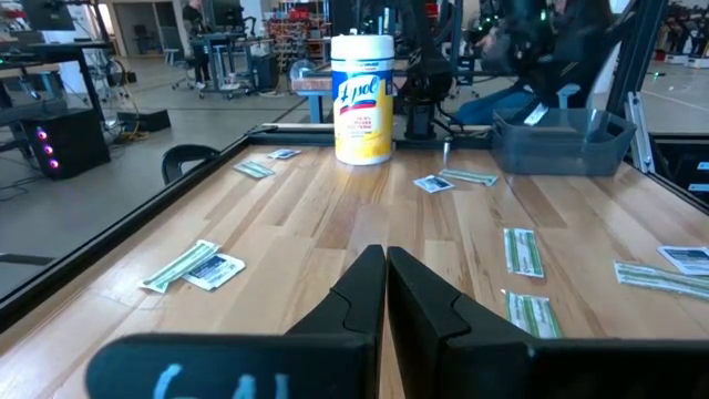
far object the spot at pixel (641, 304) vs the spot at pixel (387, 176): the spot at pixel (387, 176)
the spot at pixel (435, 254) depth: 40 cm
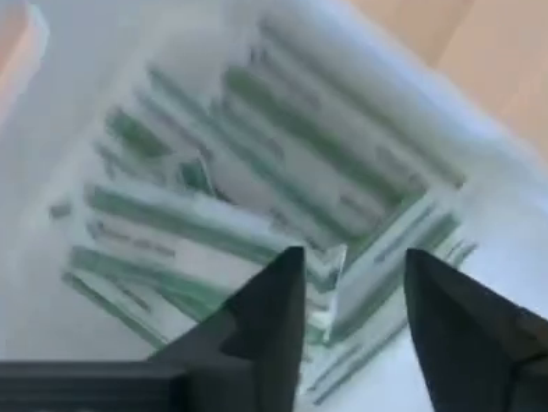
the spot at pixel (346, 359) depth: 16 cm
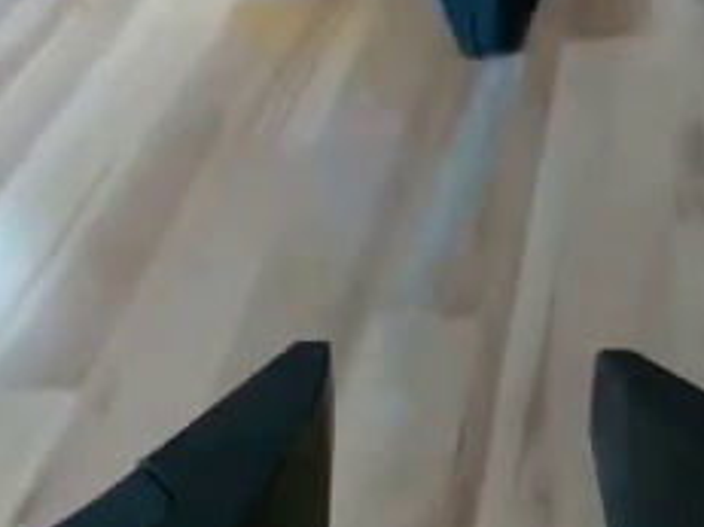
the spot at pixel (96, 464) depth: 29 cm
